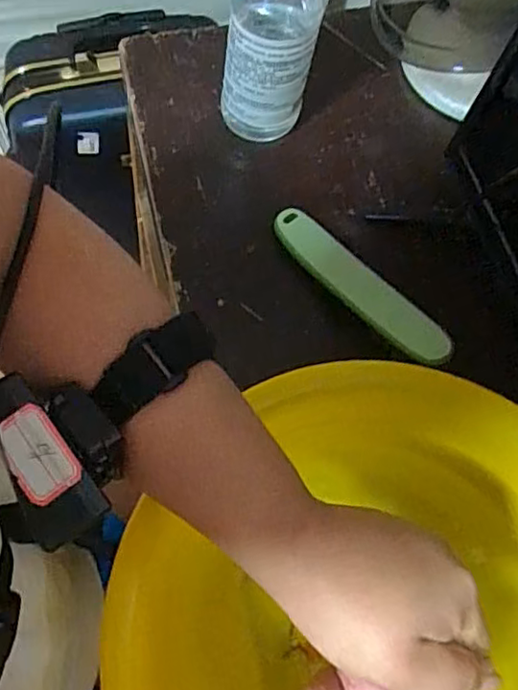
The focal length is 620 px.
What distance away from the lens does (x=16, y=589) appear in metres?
0.290

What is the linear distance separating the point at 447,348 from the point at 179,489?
0.807 ft

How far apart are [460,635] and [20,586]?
19.5 centimetres

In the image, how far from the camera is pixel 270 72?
0.460 metres

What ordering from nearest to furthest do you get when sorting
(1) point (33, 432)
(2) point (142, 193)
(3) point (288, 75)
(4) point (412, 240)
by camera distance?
(1) point (33, 432) → (3) point (288, 75) → (4) point (412, 240) → (2) point (142, 193)

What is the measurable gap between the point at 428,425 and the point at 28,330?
241mm

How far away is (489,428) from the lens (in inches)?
14.70

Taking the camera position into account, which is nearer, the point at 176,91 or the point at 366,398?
the point at 366,398

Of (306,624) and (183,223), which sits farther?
(183,223)

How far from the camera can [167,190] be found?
19.92 inches

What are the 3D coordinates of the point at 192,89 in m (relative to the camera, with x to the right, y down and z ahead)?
(-0.060, -0.231, 0.547)

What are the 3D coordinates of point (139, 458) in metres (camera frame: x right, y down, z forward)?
(-0.051, 0.048, 0.263)

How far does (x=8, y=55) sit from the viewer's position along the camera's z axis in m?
0.907

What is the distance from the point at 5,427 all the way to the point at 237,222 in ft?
1.004

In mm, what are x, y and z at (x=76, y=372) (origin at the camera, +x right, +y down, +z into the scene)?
(-78, 11, 259)

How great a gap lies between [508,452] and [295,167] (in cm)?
28.3

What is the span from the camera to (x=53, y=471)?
241 mm

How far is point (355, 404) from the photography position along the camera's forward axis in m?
0.372

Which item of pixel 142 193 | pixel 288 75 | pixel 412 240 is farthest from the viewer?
pixel 142 193

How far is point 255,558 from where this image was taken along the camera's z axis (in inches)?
10.09

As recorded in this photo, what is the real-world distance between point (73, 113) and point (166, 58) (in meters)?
0.361

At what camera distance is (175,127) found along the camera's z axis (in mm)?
531

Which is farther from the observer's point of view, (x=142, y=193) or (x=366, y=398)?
(x=142, y=193)
